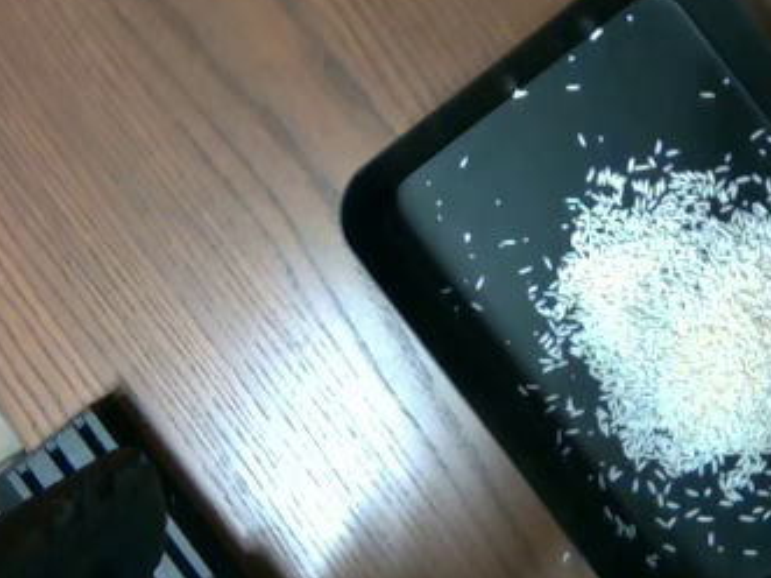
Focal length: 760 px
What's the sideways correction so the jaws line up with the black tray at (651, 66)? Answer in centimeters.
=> 7.8 to the right
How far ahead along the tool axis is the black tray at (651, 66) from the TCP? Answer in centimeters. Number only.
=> 26.7
